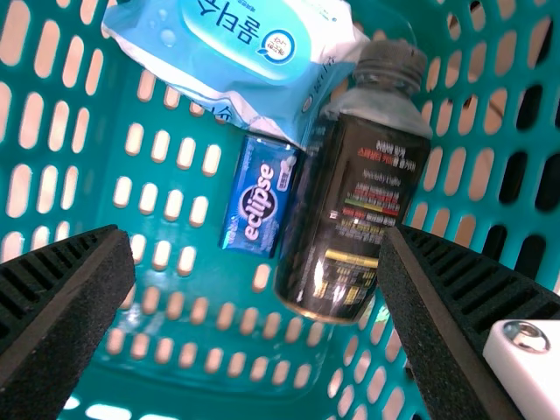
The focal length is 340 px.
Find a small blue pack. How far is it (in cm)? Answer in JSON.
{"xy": [260, 199], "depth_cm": 22.1}
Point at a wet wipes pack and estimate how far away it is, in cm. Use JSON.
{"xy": [254, 39], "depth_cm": 19.1}
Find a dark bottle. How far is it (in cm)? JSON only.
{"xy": [354, 210], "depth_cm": 18.6}
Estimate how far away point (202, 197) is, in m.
0.241
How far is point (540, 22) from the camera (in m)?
0.152
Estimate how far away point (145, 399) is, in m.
0.238
